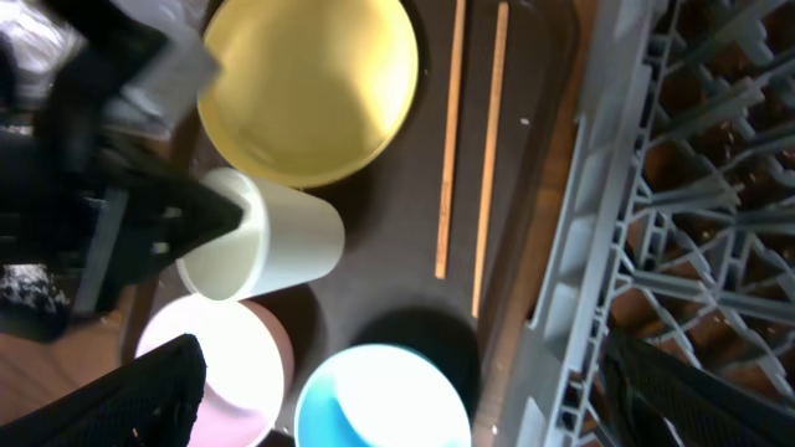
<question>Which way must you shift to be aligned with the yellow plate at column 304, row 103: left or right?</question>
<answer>left</answer>
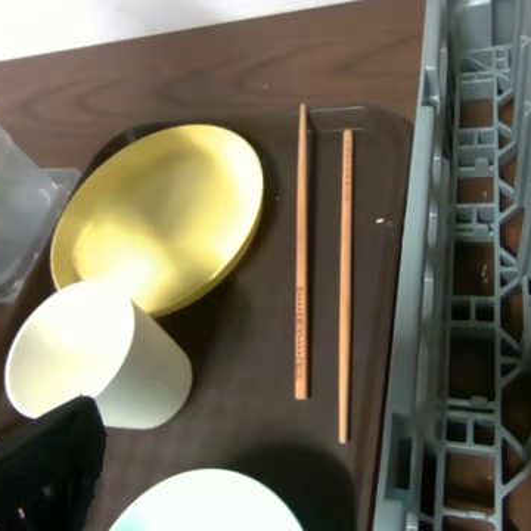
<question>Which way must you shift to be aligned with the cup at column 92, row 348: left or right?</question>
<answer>left</answer>
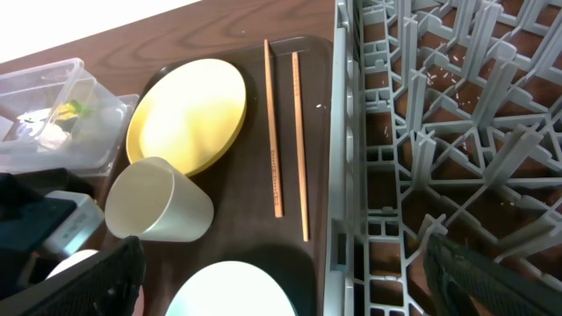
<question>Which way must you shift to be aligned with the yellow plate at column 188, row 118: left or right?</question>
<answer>left</answer>
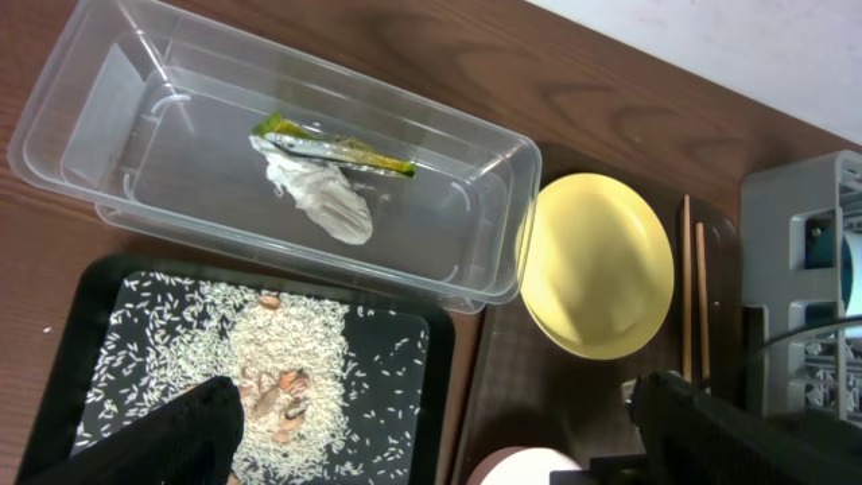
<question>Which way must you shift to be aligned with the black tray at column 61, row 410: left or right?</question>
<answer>left</answer>
